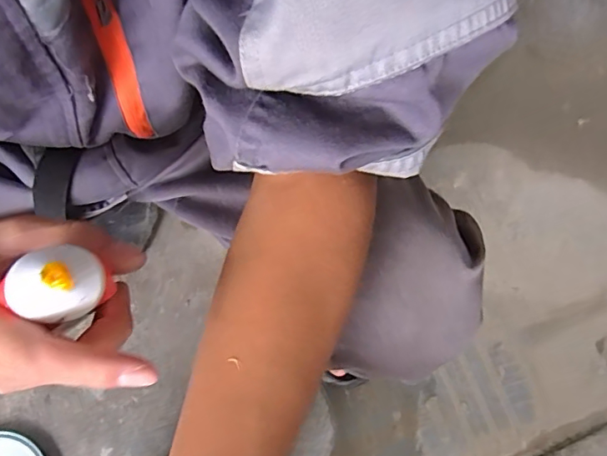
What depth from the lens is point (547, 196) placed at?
0.77 m

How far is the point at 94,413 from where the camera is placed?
629 millimetres

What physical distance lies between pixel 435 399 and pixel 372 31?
0.57m

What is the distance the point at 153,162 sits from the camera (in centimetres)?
39.2

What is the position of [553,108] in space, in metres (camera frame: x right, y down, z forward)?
(0.391, -0.185, 0.843)

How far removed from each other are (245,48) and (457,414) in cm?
59.0

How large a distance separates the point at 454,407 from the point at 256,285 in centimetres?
51.8

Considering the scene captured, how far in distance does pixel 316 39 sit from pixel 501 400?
0.60m

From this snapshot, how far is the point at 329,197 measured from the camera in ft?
0.75

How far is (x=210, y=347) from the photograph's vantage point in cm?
21.5

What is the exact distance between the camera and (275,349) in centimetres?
20.2

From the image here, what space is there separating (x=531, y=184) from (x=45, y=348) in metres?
0.74

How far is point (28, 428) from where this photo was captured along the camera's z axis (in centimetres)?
61.4

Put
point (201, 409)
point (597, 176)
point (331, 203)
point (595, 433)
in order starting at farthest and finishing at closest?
1. point (597, 176)
2. point (595, 433)
3. point (331, 203)
4. point (201, 409)

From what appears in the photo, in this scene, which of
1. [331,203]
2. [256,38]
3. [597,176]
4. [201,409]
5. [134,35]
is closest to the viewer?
[256,38]

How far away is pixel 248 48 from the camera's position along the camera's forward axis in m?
0.18

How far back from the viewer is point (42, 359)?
17.8 cm

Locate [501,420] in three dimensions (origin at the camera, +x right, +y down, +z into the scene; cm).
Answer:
(24.7, 24.3, 63.8)

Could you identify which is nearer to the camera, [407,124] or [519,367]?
[407,124]

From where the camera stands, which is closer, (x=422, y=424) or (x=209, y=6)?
(x=209, y=6)

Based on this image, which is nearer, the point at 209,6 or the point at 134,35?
the point at 209,6

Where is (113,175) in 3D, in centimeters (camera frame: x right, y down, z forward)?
(-14.7, -4.0, 38.2)

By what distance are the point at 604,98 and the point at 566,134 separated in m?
0.10
